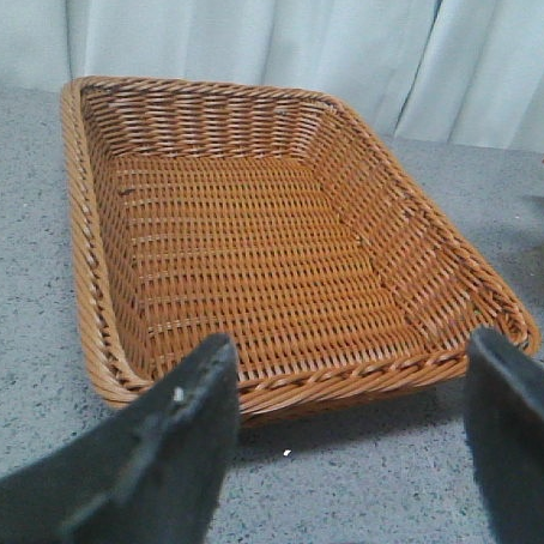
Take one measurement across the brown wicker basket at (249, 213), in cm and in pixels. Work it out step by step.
True size ≈ 24.0 cm
Edges: (73, 258), (453, 227)
Size in the image = √((453 − 73)² + (258 − 227)²) = 381 px
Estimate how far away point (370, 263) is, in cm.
44.7
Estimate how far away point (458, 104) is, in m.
0.693
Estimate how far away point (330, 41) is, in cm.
59.7
